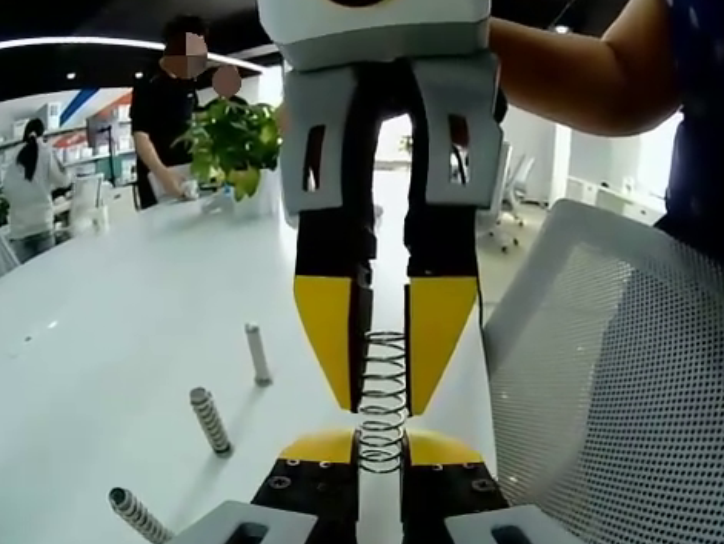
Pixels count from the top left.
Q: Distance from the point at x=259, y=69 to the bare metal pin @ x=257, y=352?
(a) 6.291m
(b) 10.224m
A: (a) 6.291m
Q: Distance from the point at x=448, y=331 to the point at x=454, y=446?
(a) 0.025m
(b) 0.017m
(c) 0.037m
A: (c) 0.037m
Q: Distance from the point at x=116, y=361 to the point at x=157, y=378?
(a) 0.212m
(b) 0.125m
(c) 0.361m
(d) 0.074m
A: (d) 0.074m
